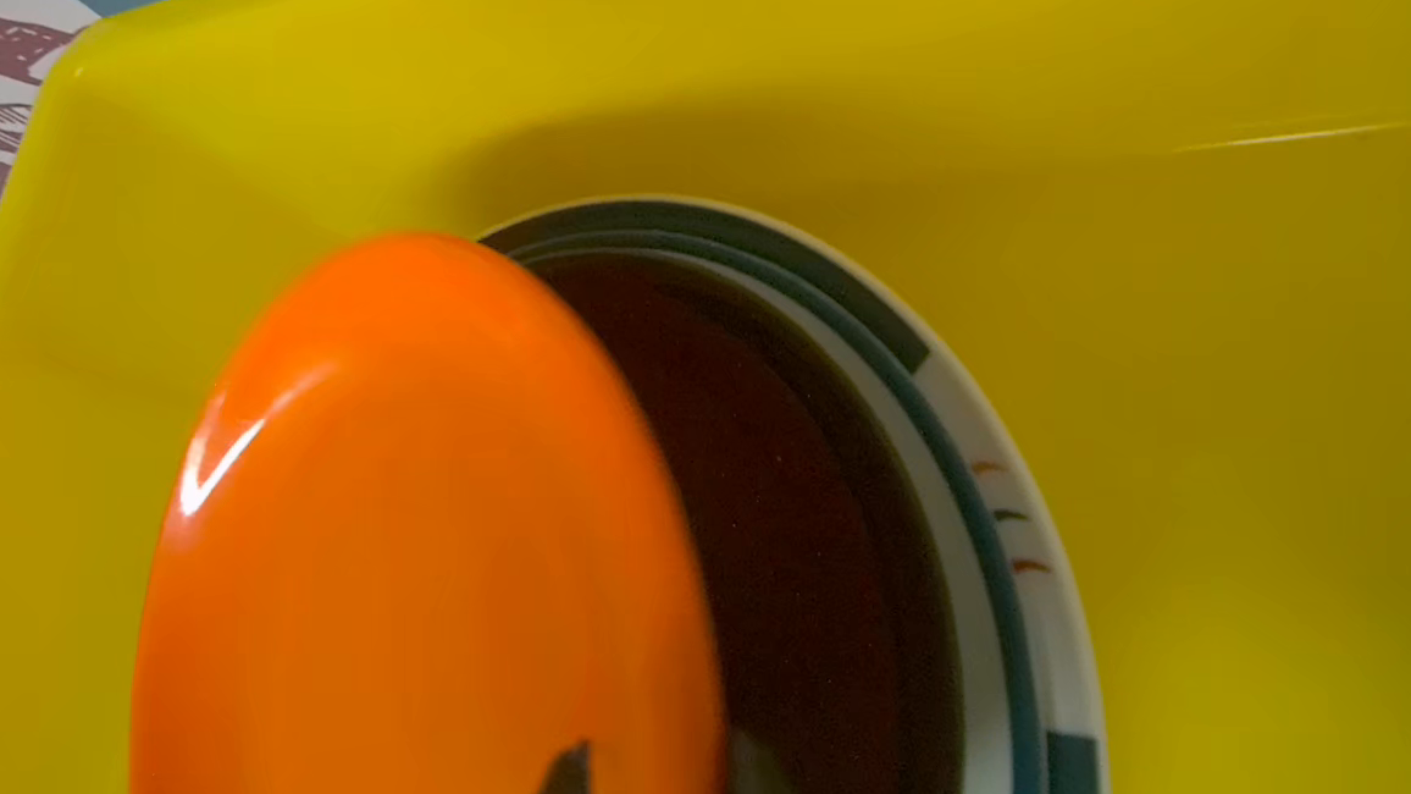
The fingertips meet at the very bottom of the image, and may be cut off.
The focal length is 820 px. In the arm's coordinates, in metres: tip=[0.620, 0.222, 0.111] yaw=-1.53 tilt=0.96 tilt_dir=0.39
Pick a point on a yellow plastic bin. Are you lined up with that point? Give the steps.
Yellow plastic bin: pixel (1262, 17)
Spot straight below the gripper: (661, 791)
Gap right in the image ≈ 0.088 m
Gap up in the image ≈ 0.105 m
Image right, in the arm's axes = (cos(yaw), sin(yaw)) = (cos(-1.53), sin(-1.53)) = (0.041, -0.999)
Image up, in the arm's axes = (-sin(yaw), cos(yaw)) = (0.999, 0.041)
Move = gap right × image right + gap up × image up = 0.088 × (0.041, -0.999) + 0.105 × (0.999, 0.041) = (0.109, -0.084) m
New position = tip + move = (0.620, 0.222) + (0.109, -0.084) = (0.729, 0.138) m
Distance to move = √(0.109² + (-0.084)²) = 0.138 m
Lined up (within 0.02 m)? 0.138 ≥ 0.02, so no
